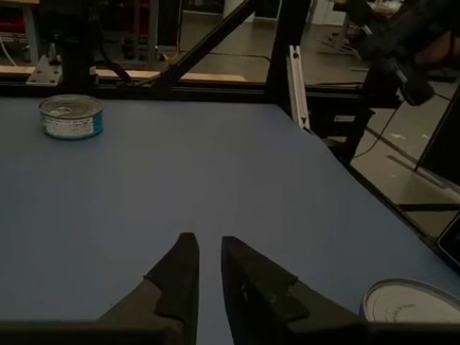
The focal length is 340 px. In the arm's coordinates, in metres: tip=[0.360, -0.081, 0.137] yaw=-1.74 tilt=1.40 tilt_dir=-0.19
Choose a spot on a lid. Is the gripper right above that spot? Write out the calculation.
Lid: pixel (403, 300)
Where the gripper would land: below the picture
Error right in the picture ~ 0.156 m
Error up in the picture ~ 0.085 m
Picture right, in the arm's axes = (cos(yaw), sin(yaw)) = (cos(-1.74), sin(-1.74)) = (-0.168, -0.986)
Picture up, in the arm's axes = (-sin(yaw), cos(yaw)) = (0.986, -0.168)
Move = error right * picture right + error up * picture up = 0.156 * (-0.168, -0.986) + 0.085 * (0.986, -0.168) = (0.058, -0.168) m
Goal = tip + move = (0.360, -0.081) + (0.058, -0.168) = (0.418, -0.249) m
Length of the move = sqrt(0.058**2 + (-0.168)**2) = 0.178 m
Lined up (within 0.02 m)? 0.178 >= 0.02, so no
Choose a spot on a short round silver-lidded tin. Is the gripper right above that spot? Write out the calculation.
Short round silver-lidded tin: pixel (70, 110)
Where the gripper would land: below the picture
Error right in the picture ~ -0.151 m
Error up in the picture ~ 0.363 m
Picture right, in the arm's axes = (cos(yaw), sin(yaw)) = (cos(-1.74), sin(-1.74)) = (-0.168, -0.986)
Picture up, in the arm's axes = (-sin(yaw), cos(yaw)) = (0.986, -0.168)
Move = error right * picture right + error up * picture up = -0.151 * (-0.168, -0.986) + 0.363 * (0.986, -0.168) = (0.383, 0.088) m
Goal = tip + move = (0.360, -0.081) + (0.383, 0.088) = (0.743, 0.007) m
Length of the move = sqrt(0.383**2 + 0.088**2) = 0.393 m
Lined up (within 0.02 m)? 0.393 >= 0.02, so no
